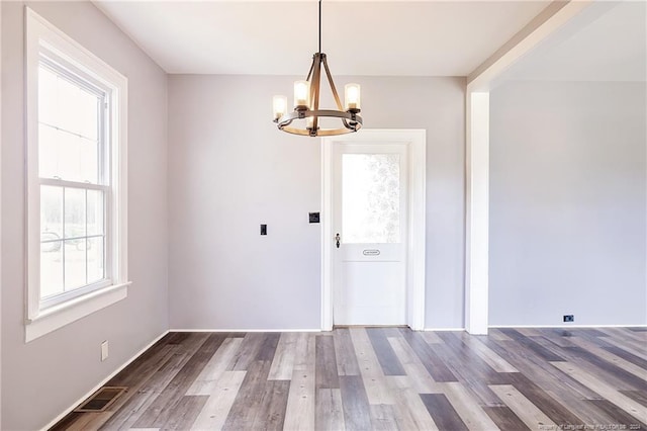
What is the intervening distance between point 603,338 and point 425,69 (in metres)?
3.28

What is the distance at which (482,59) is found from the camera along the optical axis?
3068mm

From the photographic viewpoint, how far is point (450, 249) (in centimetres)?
349

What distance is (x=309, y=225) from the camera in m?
3.46

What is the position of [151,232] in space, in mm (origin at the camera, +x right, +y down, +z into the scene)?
(-1648, 159, 3100)

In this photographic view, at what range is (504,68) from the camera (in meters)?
2.79

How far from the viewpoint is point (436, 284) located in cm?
350

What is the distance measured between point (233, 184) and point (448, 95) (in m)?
2.49

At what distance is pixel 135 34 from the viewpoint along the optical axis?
2680 mm

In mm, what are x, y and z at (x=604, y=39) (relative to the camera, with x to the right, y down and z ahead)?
(2386, -1492, 2758)

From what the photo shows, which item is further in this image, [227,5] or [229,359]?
[229,359]

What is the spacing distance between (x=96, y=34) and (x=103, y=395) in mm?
2548

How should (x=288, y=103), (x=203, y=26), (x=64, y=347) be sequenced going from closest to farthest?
(x=64, y=347)
(x=203, y=26)
(x=288, y=103)

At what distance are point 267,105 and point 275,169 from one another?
0.68 m

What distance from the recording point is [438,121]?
11.4 ft

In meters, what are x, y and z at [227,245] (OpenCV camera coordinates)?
(-1.02, 0.32, 3.46)

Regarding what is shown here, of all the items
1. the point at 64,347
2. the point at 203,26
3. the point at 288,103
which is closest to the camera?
the point at 64,347

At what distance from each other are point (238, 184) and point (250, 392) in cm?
199

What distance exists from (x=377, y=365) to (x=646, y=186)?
11.9ft

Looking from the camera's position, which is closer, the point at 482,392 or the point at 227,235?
the point at 482,392

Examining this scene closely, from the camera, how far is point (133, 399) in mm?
2223

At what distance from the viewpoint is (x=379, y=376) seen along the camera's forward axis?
2.52 m

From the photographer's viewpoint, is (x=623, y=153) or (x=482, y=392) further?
(x=623, y=153)
